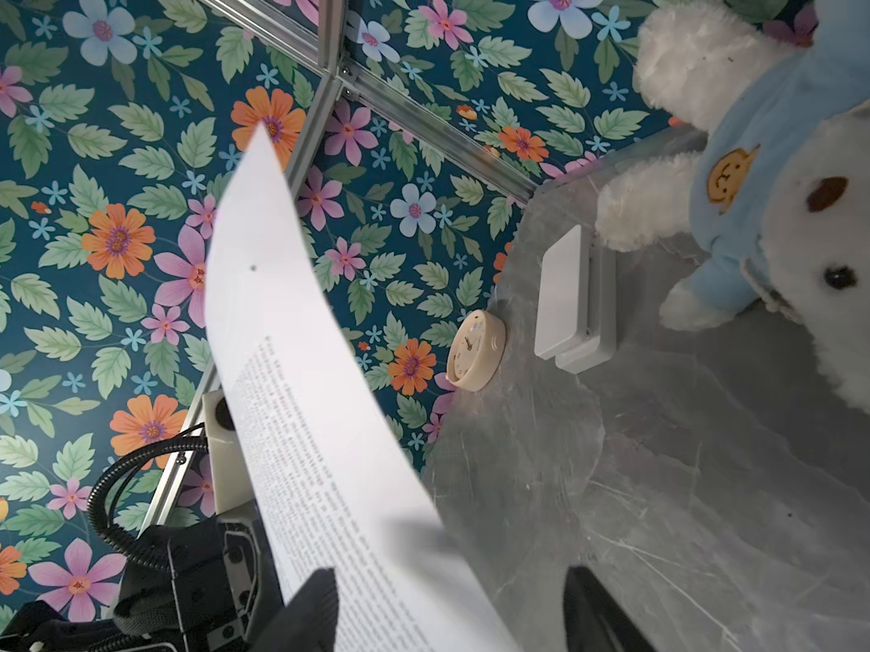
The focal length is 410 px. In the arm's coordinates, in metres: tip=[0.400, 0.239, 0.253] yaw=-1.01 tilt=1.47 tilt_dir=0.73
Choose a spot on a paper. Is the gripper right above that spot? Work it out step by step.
Paper: at (331, 498)
Going straight down, the gripper lands: below the image
Gap right in the image: about -0.023 m
Gap up in the image: about 0.027 m
Image right, in the arm's axes = (cos(yaw), sin(yaw)) = (cos(-1.01), sin(-1.01)) = (0.532, -0.847)
Image up, in the arm's axes = (-sin(yaw), cos(yaw)) = (0.847, 0.532)
Move = gap right * image right + gap up * image up = -0.023 * (0.532, -0.847) + 0.027 * (0.847, 0.532) = (0.011, 0.034) m
Target = tip + move = (0.400, 0.239) + (0.011, 0.034) = (0.411, 0.273) m
Distance to move = sqrt(0.011^2 + 0.034^2) = 0.036 m
Lined up (within 0.02 m)? 0.036 >= 0.02, so no
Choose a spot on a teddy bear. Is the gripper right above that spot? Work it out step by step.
Teddy bear: at (836, 199)
Going straight down, the gripper lands: below the image
Gap right in the image: about 0.123 m
Gap up in the image: about 0.141 m
Image right, in the arm's axes = (cos(yaw), sin(yaw)) = (cos(-1.01), sin(-1.01)) = (0.532, -0.847)
Image up, in the arm's axes = (-sin(yaw), cos(yaw)) = (0.847, 0.532)
Move = gap right * image right + gap up * image up = 0.123 * (0.532, -0.847) + 0.141 * (0.847, 0.532) = (0.185, -0.029) m
Target = tip + move = (0.400, 0.239) + (0.185, -0.029) = (0.585, 0.210) m
Distance to move = sqrt(0.185^2 + (-0.029)^2) = 0.187 m
Lined up (within 0.02 m)? 0.187 >= 0.02, so no
